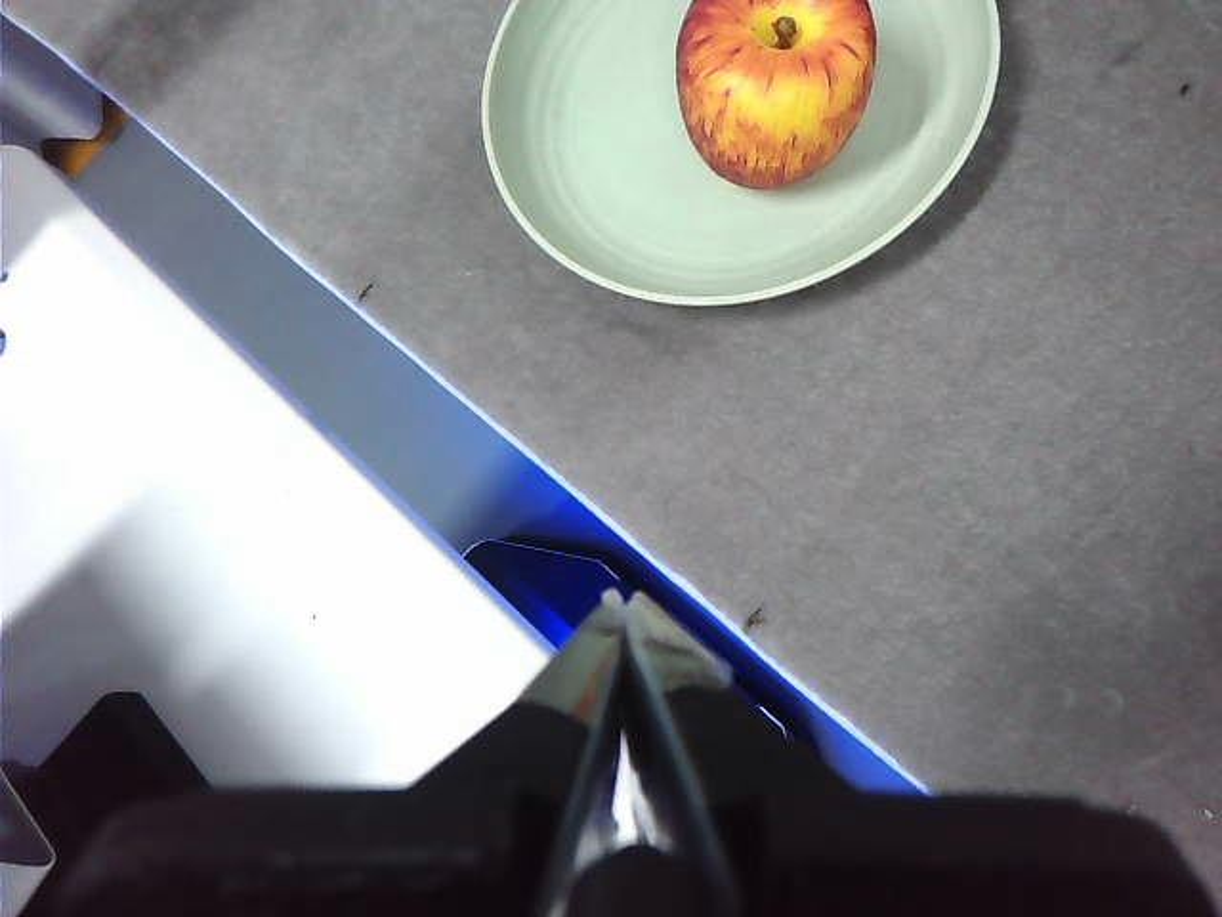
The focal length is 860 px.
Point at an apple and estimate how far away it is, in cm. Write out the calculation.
Pixel: (778, 86)
Opposite edges: (678, 94), (869, 94)
Apparent span = 869 - 678 = 191 px
Physical span ~ 6.6 cm
Depth = focal length * physical span / apparent span = 860 * 6.6 / 191 = 29.7 cm
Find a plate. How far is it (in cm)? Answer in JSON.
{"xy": [594, 172], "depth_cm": 36.9}
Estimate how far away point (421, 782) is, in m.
0.077
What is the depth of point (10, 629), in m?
0.384
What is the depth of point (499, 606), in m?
0.334
